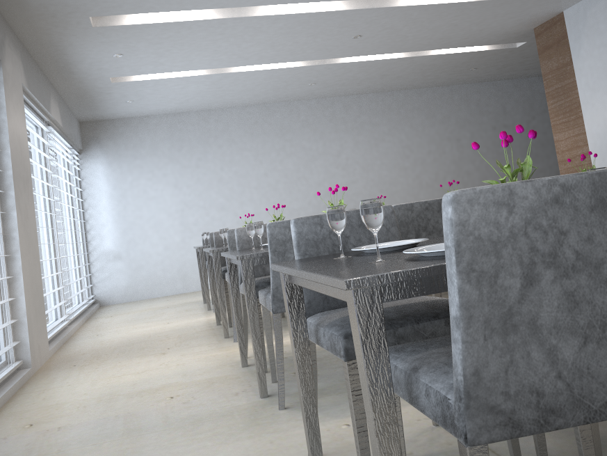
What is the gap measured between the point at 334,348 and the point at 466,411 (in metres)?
0.73

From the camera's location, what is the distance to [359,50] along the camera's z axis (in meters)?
6.59

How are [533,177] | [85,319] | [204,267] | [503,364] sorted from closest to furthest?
1. [503,364]
2. [204,267]
3. [85,319]
4. [533,177]

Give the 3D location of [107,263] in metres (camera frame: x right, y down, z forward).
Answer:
(-2.64, 0.47, 8.30)

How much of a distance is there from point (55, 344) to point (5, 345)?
3.40 feet

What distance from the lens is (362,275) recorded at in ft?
3.71

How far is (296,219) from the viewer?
6.68 feet

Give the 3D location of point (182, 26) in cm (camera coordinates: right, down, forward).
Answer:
(-102, -169, 500)

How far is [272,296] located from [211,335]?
7.28 ft

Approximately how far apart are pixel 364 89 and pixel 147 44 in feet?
13.6

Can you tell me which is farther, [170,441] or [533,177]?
[533,177]

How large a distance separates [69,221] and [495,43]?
5559 mm

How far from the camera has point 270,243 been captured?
2.59m

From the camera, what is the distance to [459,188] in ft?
31.0

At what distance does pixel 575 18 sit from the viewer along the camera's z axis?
6.06 metres

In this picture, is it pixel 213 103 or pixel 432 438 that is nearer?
pixel 432 438

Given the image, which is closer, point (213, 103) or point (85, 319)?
point (85, 319)

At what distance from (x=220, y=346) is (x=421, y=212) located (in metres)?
1.98

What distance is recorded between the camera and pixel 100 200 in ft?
27.2

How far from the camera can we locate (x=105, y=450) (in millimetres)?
2398

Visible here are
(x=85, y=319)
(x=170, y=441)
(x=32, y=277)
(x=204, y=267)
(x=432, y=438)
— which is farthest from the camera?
(x=85, y=319)

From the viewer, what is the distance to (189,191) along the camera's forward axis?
8.55 m

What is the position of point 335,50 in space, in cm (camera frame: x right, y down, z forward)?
(34, -190, 645)
